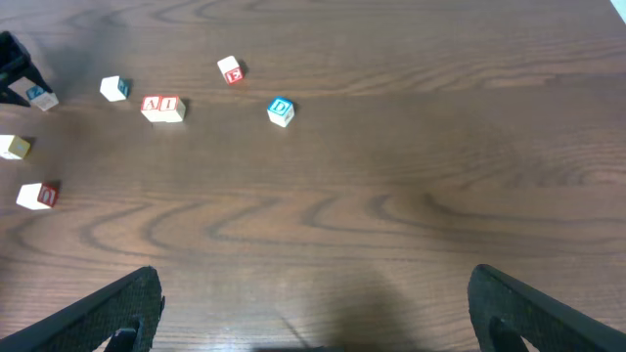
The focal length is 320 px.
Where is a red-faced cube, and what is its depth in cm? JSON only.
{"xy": [231, 69], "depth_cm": 53.7}
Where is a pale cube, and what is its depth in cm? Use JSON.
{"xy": [113, 86], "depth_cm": 54.2}
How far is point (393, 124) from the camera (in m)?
0.498
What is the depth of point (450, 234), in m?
0.421
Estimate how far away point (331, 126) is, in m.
0.507
